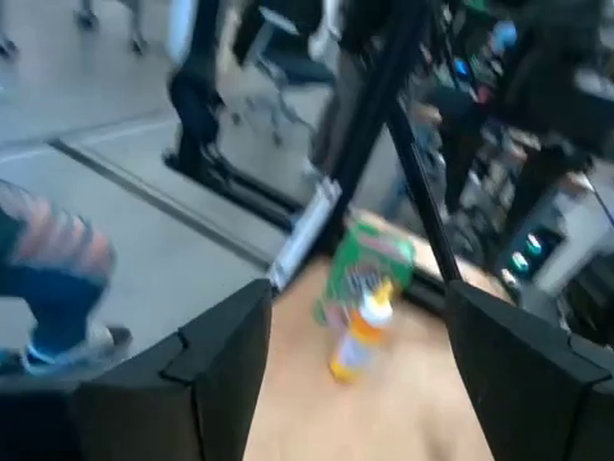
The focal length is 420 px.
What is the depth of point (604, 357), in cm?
6.6
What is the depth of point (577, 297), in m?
0.50
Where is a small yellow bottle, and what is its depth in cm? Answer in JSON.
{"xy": [370, 319], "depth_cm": 38.5}
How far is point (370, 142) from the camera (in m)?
0.51
